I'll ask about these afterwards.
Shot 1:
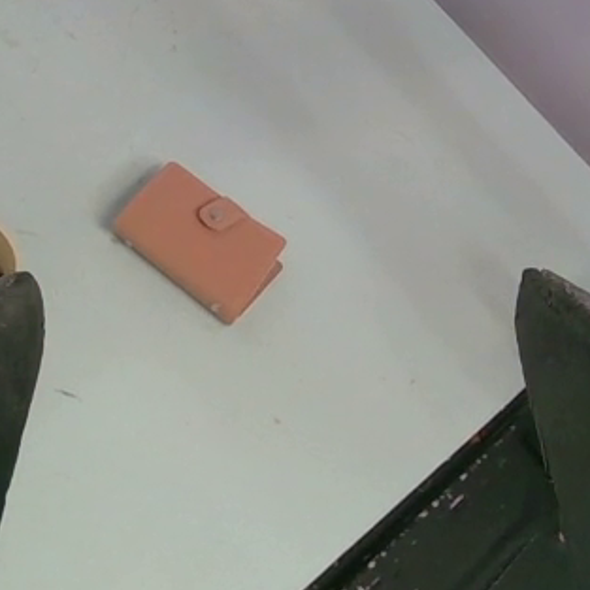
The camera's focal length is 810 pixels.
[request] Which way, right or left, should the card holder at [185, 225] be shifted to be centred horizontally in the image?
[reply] Right.
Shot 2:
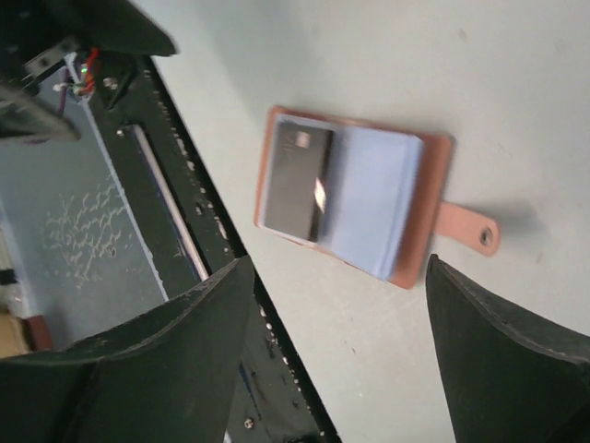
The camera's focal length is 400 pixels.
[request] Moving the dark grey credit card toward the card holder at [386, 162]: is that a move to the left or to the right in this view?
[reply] Right.
